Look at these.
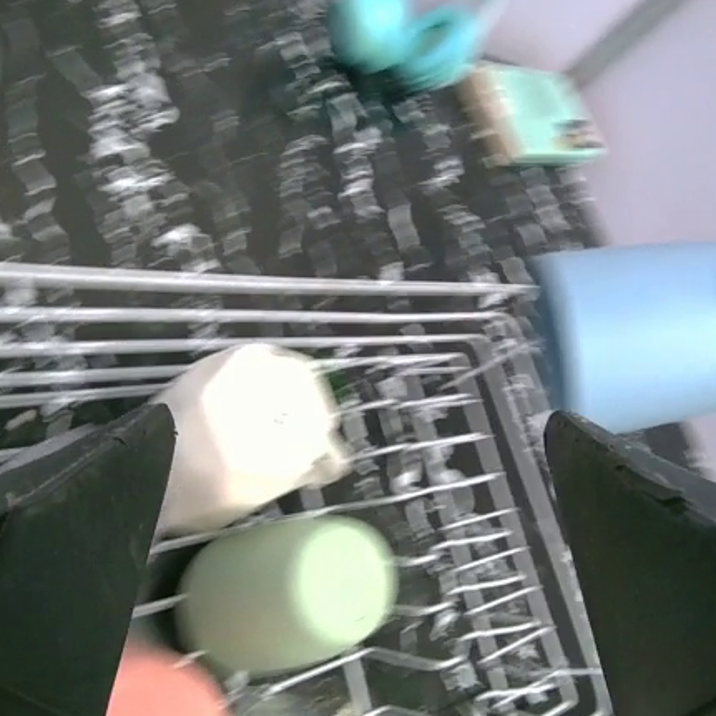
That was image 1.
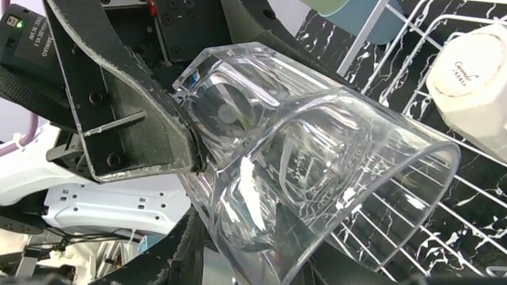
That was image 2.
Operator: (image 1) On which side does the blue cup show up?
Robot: right
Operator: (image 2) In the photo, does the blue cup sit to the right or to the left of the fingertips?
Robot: right
